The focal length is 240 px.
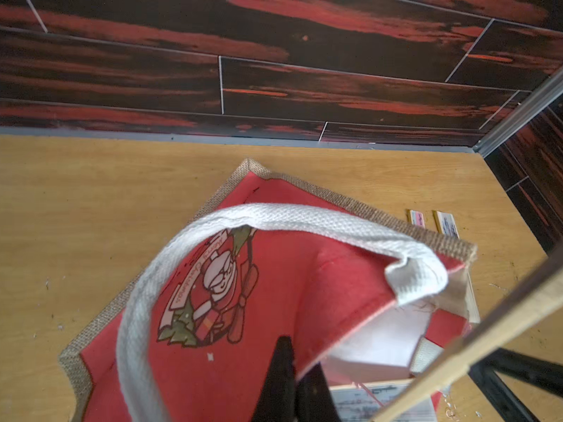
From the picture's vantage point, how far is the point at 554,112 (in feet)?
1.69

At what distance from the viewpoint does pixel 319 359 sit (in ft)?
0.24

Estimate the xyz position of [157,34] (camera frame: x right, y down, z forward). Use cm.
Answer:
(-17.5, -23.4, 34.7)

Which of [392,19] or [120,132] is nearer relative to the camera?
[392,19]

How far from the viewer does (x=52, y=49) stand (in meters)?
0.35

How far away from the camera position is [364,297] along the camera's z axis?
0.09 m

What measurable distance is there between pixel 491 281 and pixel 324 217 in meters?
0.52

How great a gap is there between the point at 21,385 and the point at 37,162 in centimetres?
30.8

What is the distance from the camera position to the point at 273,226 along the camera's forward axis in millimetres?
142

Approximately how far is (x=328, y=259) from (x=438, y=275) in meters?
0.04

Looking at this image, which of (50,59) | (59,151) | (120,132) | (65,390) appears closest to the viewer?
(65,390)

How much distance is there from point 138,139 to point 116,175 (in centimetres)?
8.5

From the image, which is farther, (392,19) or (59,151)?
(59,151)

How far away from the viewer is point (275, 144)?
523 mm

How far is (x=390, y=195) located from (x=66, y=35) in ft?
1.93

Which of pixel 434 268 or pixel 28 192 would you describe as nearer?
pixel 434 268

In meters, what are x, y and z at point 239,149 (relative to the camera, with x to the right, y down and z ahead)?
(-0.085, -0.118, 0.492)

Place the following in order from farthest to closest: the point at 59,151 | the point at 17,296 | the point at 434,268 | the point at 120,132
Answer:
the point at 120,132 → the point at 59,151 → the point at 17,296 → the point at 434,268

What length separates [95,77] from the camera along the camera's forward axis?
38.7 cm

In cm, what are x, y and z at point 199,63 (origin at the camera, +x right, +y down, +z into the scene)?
(-12.9, -21.9, 38.5)

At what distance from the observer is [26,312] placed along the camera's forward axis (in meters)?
0.31

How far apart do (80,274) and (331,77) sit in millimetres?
489

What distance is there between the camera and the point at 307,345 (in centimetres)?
7.9
